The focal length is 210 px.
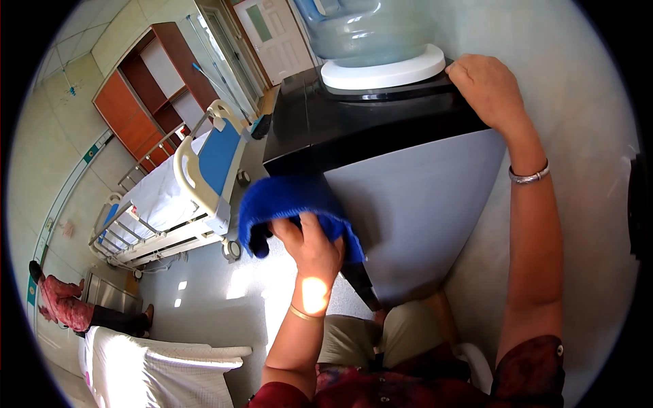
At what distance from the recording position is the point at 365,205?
0.255 meters

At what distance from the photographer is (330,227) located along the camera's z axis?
23.2 centimetres

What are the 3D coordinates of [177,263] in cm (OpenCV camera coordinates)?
(-144.7, 55.8, 159.7)

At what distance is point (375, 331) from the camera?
0.749 m

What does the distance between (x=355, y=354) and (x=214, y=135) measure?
139.8cm

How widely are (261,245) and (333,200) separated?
107 millimetres

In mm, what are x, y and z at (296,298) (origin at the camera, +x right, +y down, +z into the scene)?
(-43, 133, 280)

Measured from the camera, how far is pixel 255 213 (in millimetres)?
176

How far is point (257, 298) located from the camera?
117.3 centimetres

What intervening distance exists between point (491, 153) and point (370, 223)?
19.6cm

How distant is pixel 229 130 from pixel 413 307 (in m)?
1.505

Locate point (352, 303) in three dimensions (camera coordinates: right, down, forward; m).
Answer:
(0.137, 0.515, 1.022)

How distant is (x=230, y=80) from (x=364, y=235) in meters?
3.147

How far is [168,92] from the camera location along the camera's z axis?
2013 millimetres

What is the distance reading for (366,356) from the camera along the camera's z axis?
0.486 meters

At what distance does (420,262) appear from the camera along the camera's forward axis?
0.452m

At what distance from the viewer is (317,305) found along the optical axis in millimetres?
270
